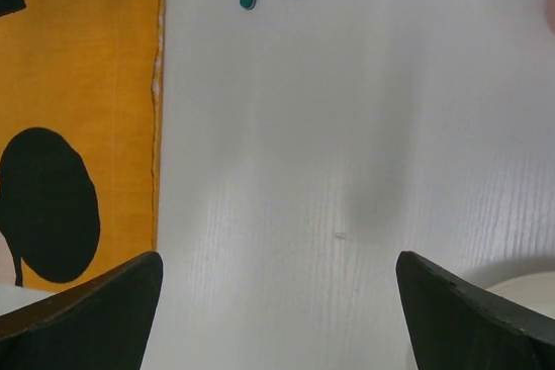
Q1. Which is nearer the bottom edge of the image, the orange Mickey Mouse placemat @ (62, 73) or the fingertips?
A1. The fingertips are closer to the bottom edge than the orange Mickey Mouse placemat @ (62, 73).

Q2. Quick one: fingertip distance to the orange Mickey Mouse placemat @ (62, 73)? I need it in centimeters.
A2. I estimate 36.6 cm.

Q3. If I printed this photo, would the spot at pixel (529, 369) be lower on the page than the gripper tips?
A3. Yes.

